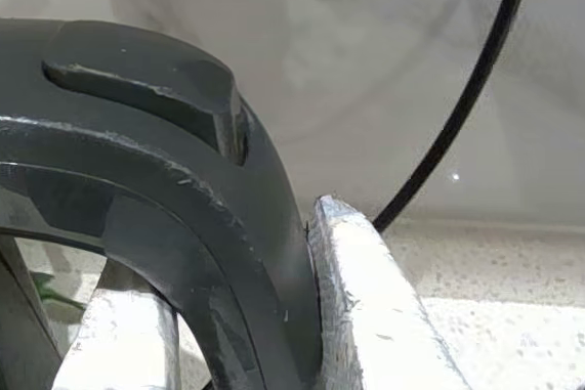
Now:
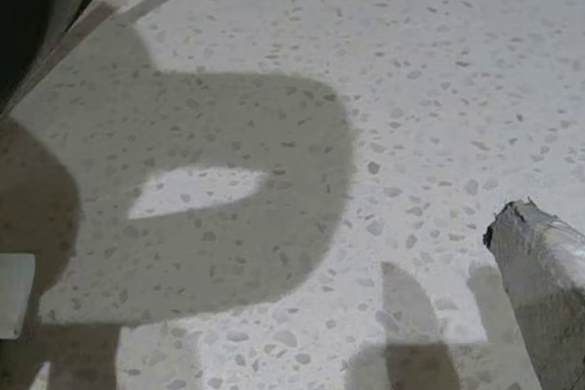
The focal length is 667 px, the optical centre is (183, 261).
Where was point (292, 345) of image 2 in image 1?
out of view
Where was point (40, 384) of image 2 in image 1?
out of view
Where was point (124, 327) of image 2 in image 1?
out of view
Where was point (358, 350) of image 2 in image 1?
out of view
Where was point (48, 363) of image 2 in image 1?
out of view
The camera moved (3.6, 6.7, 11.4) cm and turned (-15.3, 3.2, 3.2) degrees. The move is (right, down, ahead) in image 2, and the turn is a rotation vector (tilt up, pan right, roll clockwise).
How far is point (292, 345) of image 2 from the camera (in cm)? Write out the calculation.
Same point in image 1: out of view, so can't triangulate
Depth: about 16.0 cm
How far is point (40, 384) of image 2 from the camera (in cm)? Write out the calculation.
Same point in image 1: out of view, so can't triangulate
Depth: about 16.3 cm
